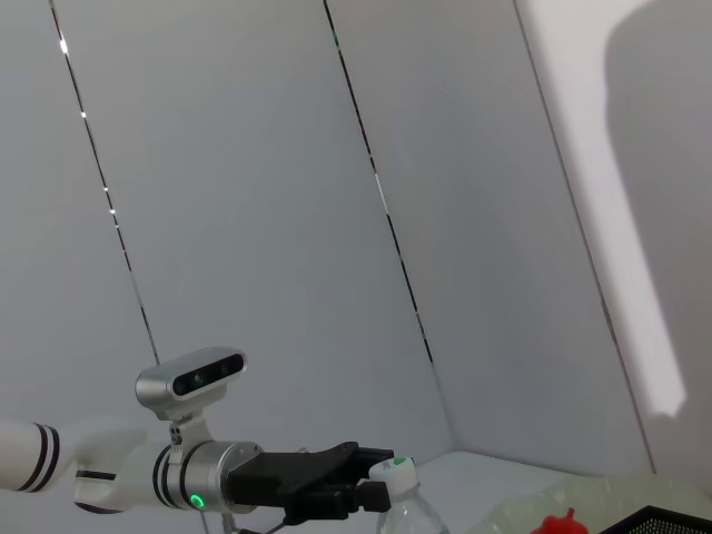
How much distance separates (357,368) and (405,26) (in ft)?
1.670

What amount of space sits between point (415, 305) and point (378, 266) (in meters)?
0.089

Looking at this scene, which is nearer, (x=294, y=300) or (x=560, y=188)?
(x=560, y=188)

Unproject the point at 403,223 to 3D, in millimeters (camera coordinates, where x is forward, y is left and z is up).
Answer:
(1067, -63, 73)

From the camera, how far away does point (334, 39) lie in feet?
3.602

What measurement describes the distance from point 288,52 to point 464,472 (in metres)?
0.693

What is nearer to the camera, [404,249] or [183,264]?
[183,264]

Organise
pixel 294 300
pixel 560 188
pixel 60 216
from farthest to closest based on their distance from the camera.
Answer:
pixel 294 300, pixel 60 216, pixel 560 188

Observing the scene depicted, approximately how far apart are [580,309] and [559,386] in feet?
0.392

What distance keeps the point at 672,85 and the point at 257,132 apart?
2.016ft

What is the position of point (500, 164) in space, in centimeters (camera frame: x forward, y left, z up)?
(82.8, -16.8, 12.9)

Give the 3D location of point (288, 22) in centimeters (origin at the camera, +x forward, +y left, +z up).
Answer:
(107.4, 11.8, 39.0)

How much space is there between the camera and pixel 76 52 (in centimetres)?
94.6

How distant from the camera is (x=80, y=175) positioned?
93.0 cm

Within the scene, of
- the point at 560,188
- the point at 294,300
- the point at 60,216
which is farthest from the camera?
the point at 294,300

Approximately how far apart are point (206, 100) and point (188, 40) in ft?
0.303

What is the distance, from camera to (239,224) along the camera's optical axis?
39.55 inches

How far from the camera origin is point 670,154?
618mm

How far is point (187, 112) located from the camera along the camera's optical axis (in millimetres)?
994

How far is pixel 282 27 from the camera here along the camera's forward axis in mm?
1068

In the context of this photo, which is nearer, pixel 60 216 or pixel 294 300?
pixel 60 216

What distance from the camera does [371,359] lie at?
106.0 cm

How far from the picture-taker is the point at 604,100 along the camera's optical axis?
66.8cm
